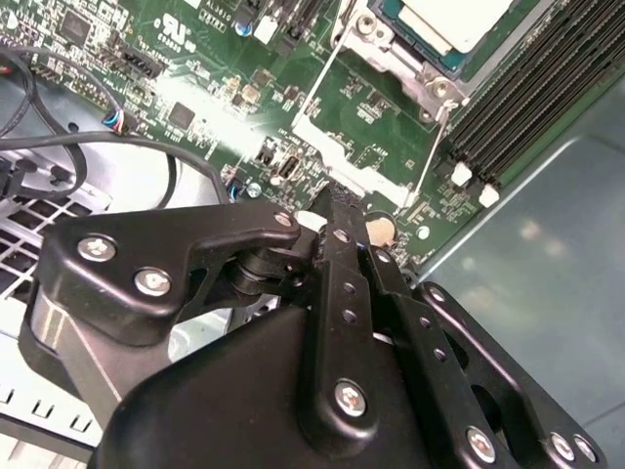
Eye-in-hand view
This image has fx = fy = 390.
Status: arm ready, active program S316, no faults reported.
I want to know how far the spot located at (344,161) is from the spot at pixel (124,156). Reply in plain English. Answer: roughly 12.6 centimetres
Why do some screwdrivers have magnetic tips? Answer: A magnetic tip holds a steel screw in place so it is less likely to drop while being positioned.
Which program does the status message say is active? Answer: The active program is S316.
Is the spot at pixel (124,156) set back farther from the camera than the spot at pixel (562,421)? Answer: Yes
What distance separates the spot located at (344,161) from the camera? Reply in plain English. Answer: About 20.7 centimetres from the camera.
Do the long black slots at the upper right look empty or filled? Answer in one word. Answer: Empty
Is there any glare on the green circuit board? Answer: Yes, a bright patch of reflected light washes out part of the board.
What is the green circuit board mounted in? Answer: A metal computer case
